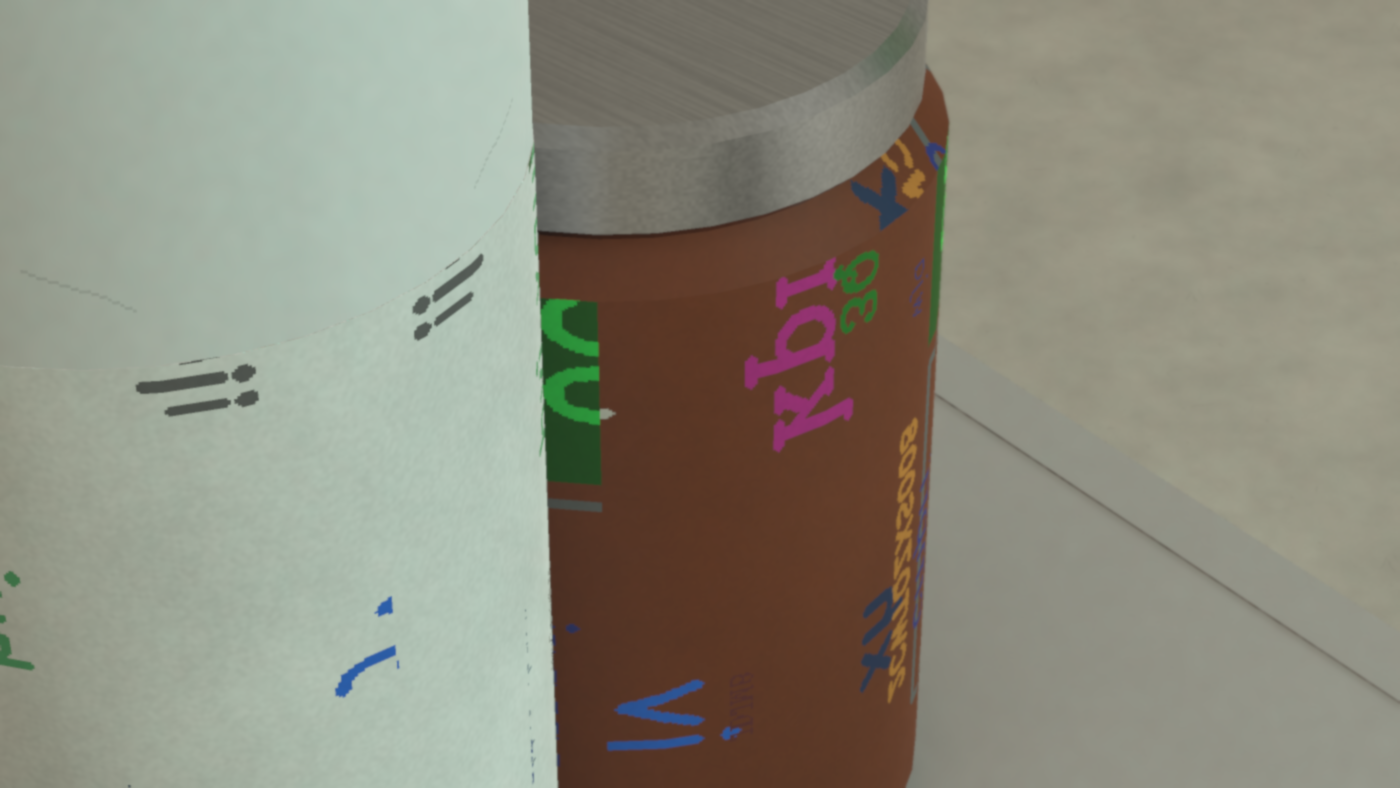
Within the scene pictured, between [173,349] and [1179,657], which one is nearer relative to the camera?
[173,349]

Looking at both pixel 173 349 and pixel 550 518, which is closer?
pixel 173 349

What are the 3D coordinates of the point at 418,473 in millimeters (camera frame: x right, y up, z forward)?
(-27, -8, 296)

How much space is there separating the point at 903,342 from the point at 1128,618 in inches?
4.37

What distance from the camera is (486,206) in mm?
291

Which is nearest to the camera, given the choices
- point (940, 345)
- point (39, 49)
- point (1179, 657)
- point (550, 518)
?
point (39, 49)

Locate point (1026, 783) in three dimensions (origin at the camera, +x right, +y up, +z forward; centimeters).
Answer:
(4.7, -5.6, 44.9)

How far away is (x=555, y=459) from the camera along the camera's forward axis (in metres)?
0.370

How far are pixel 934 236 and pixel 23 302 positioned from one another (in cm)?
14.5

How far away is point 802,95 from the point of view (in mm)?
355

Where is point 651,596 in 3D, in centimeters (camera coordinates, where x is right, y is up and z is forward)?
(-0.6, -2.5, 38.2)

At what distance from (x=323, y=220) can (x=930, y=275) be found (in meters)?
0.130

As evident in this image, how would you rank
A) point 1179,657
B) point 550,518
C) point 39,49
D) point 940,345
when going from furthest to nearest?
point 940,345, point 1179,657, point 550,518, point 39,49

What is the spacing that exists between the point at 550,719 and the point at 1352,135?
1435 mm

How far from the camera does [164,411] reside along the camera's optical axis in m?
0.278

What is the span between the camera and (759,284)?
35.9 cm

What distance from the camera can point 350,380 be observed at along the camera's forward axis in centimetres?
28.4

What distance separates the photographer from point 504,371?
11.96 inches

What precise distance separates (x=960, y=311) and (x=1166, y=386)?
11.6 centimetres

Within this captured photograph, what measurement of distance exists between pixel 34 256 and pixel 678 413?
114 mm

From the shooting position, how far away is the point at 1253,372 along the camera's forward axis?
5.047 feet

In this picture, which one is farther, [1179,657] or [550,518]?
[1179,657]

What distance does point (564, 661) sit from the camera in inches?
15.32
